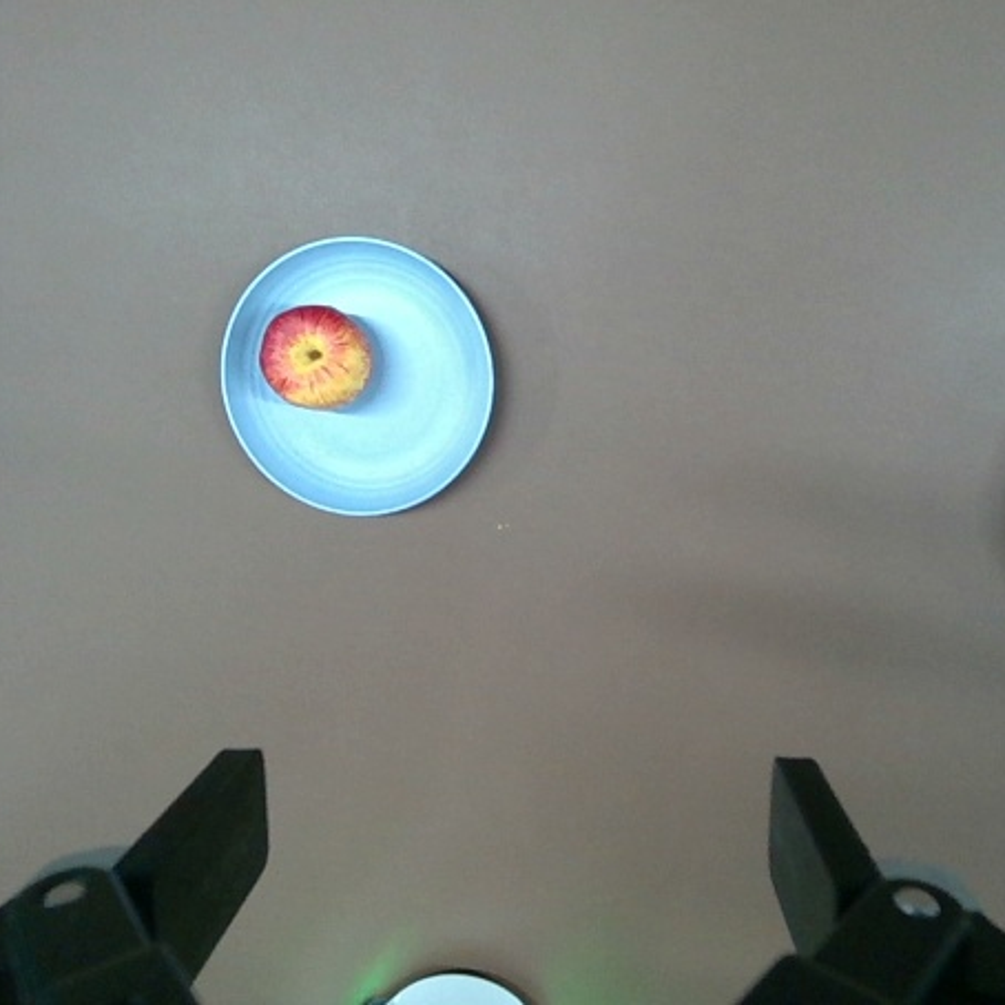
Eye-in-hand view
> Which way should the apple be pushed to move it toward the nearest side edge of the photo, left or right?
left
> To get the apple out of the picture by the longest sideways route, do I slide it right or left?
right
> Would a negative result for the width of the apple minus the width of the blue plate at 373,457 indicate a calculation mistake?
no
